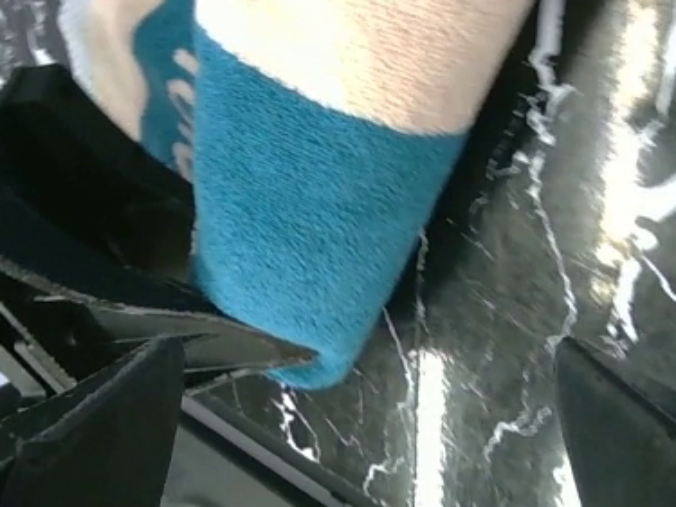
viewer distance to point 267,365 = 24.9 cm
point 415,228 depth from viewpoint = 21.2 cm
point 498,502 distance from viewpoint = 27.7 cm
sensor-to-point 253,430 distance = 39.6 cm
